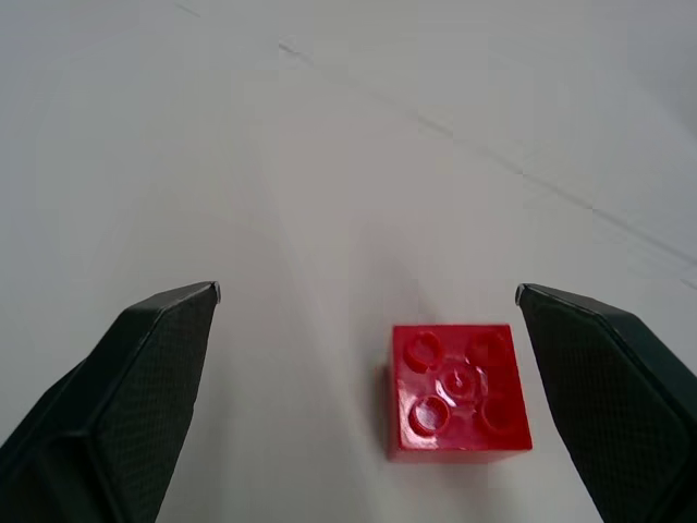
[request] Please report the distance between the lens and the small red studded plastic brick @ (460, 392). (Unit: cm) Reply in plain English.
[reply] I'd estimate 10.8 cm.
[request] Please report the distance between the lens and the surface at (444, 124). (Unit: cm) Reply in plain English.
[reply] I'd estimate 21.0 cm.
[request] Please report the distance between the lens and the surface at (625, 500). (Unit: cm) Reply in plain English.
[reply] I'd estimate 6.4 cm.
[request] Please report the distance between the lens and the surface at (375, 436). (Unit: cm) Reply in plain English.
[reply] I'd estimate 13.0 cm.
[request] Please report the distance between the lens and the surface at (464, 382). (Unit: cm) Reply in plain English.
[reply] I'd estimate 10.9 cm.
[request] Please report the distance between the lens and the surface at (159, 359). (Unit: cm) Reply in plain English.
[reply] I'd estimate 7.0 cm.
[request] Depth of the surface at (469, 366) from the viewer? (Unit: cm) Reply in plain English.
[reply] Roughly 11.1 cm from the viewpoint.
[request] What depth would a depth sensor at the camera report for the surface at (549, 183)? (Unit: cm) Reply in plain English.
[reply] Around 18.9 cm.
